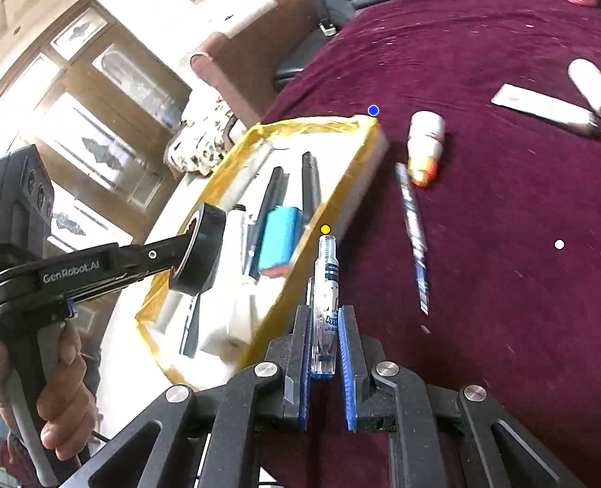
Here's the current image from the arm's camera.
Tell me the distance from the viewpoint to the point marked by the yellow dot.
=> 8.3 inches
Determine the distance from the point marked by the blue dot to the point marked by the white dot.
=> 9.7 inches
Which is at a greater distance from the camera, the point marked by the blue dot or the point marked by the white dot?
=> the point marked by the blue dot
